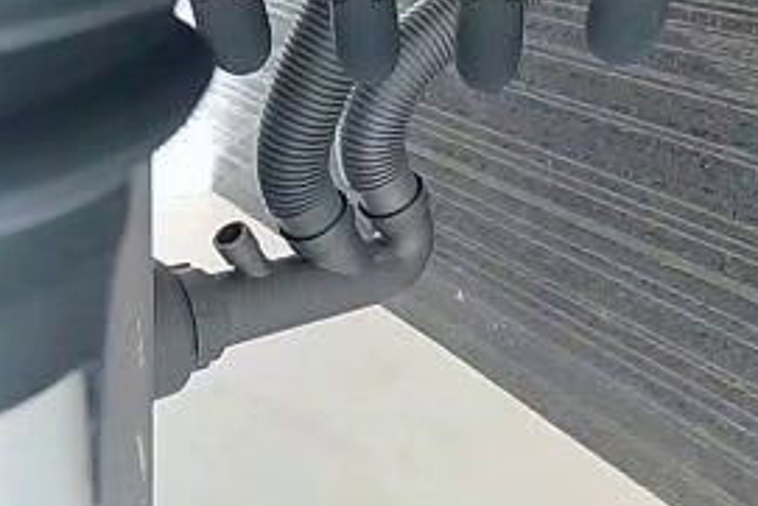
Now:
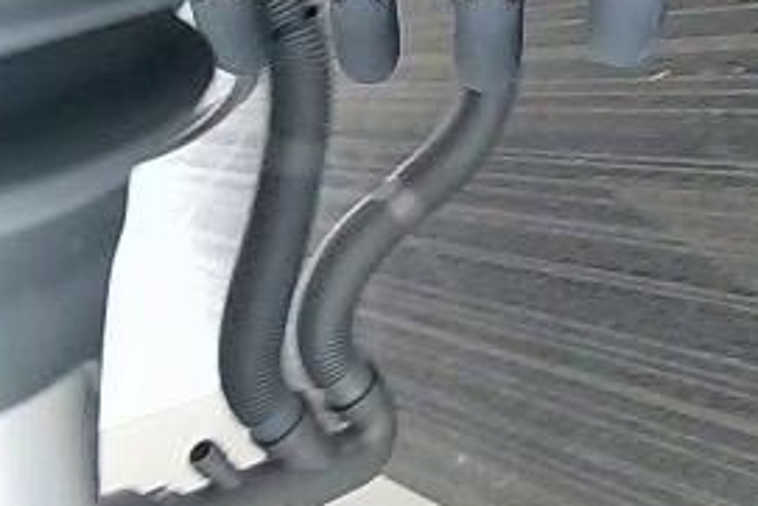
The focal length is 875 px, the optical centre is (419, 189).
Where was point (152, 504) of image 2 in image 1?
[177, 280]
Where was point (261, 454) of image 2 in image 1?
[291, 249]
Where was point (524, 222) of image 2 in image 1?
[577, 63]
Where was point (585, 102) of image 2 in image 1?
out of view
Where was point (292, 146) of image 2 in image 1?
out of view
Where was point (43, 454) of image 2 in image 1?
on the gripper
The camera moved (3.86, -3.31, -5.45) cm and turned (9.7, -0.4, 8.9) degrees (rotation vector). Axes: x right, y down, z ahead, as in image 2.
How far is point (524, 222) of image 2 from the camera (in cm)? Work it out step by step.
In image 1: (577, 63)
Lens distortion: small
With the camera's turn undone = (577, 63) rotated by (-9.7, 0.4, -8.9) degrees = (572, 188)
Disparity in x = 572 - 524 = 48 px
Pixels from centre = 572 - 419 = 153 px
Depth = (focal length * move right - pixels from centre * move ahead) / disparity = (875 * 3.86 - 153 * (-5.45)) / 48 = (3377.5 - (-833.85)) / 48 = 4211.35 / 48 = 87.7 cm
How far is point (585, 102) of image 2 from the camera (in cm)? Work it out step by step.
In image 1: out of view, so can't triangulate
Depth by eye ≈ 79.3 cm
